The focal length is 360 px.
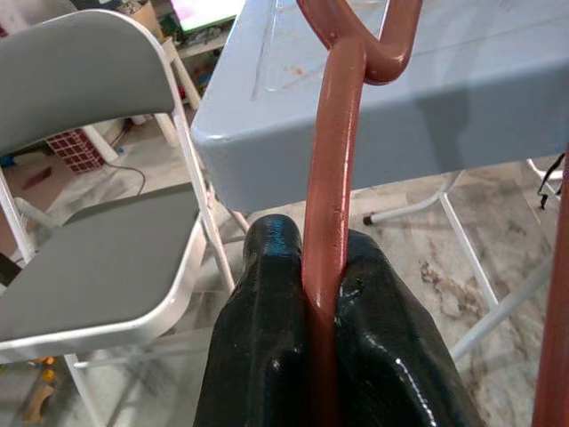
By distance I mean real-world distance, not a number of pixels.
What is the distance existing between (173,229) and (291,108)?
0.617 meters

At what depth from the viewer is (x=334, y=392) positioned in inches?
2.47

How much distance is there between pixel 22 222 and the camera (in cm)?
85.4

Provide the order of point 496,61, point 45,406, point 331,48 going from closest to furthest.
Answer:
point 331,48 < point 496,61 < point 45,406

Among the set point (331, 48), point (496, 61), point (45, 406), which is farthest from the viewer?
point (45, 406)

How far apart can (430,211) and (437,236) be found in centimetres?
9.9

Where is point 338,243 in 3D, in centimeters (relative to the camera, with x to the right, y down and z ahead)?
(1.0, 0.6, 6.9)

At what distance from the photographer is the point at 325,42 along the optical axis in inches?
3.49

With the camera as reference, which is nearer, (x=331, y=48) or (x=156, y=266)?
(x=331, y=48)

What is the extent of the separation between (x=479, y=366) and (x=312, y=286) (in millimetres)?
860

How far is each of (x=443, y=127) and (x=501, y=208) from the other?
3.381 feet

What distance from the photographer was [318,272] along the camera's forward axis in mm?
67

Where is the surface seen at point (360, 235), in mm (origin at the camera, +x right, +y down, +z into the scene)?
(17, 5, 83)

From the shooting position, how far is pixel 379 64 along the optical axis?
9.4cm

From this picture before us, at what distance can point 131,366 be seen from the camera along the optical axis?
38.79 inches

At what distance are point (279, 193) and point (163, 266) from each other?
52.2cm

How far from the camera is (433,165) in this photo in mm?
158

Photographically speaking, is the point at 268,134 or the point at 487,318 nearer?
the point at 268,134

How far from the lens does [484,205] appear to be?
3.431ft

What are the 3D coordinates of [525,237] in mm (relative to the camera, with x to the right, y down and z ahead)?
(620, 67, 933)

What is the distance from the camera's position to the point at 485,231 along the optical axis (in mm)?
979

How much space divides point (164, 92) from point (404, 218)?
759 millimetres

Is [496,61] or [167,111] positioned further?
[167,111]
